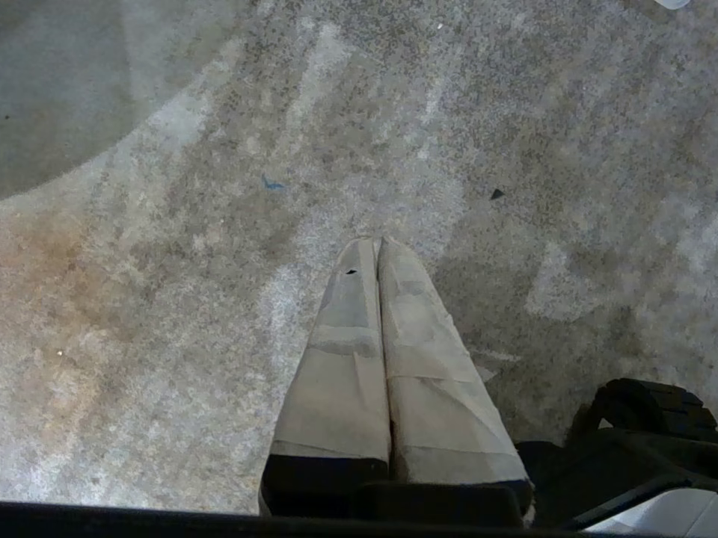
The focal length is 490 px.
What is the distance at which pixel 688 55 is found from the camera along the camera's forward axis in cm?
52.4

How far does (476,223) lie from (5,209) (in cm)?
52.0

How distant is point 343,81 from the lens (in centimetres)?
51.1

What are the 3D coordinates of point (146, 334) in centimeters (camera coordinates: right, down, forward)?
(-24.5, 7.5, 54.0)

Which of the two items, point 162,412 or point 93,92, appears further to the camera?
point 162,412

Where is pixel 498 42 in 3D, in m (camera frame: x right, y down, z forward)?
(0.143, -0.234, 0.513)

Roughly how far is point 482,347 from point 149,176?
41.8 cm

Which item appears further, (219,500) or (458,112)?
(219,500)

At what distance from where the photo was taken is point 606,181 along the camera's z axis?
540 millimetres

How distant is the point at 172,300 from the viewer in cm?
53.5

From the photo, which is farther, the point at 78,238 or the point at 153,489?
the point at 153,489

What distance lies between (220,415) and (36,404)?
8.66 inches

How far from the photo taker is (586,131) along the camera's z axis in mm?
531

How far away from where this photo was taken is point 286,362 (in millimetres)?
553

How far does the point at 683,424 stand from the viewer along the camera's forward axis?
1.513 ft

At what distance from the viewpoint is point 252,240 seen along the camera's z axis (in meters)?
0.530

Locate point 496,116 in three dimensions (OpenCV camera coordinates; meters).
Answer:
(0.145, -0.161, 0.524)

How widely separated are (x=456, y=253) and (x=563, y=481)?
25.2 cm

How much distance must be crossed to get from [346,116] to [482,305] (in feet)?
0.847

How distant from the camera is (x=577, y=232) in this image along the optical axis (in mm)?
548

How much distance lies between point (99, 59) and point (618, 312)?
2.069ft
